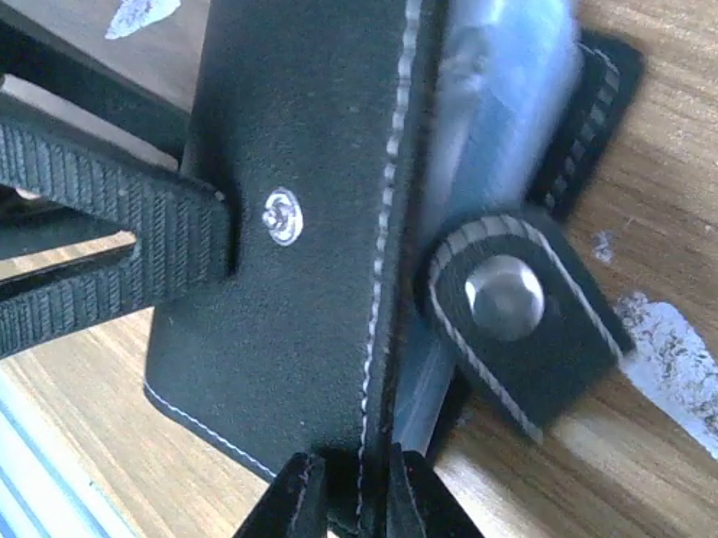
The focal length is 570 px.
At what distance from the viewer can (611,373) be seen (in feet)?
0.31

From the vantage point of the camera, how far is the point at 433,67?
0.08m

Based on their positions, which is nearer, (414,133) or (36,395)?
(414,133)

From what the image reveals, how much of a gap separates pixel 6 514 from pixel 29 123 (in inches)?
8.74

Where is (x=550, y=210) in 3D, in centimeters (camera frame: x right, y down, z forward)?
(3.2, -1.0, 9.5)

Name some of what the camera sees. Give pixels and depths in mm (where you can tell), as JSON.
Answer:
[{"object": "small metal stud", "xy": [281, 216], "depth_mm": 94}, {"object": "rounded strap", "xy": [514, 308], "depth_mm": 84}, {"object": "see-through plastic pocket", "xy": [504, 70]}]

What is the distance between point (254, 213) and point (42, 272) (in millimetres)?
36

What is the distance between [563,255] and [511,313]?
0.01 m

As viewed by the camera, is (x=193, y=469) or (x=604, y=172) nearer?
(x=604, y=172)

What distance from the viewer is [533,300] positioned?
83 mm

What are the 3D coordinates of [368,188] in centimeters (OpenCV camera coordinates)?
(0.1, -1.2, 8.3)

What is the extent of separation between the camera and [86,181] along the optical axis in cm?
8.3

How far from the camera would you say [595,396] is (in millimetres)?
97

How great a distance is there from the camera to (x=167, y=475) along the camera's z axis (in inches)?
6.55

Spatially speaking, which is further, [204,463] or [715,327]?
[204,463]

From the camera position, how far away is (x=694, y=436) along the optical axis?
0.291ft

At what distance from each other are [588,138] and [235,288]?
0.213 ft

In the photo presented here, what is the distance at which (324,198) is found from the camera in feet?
0.29
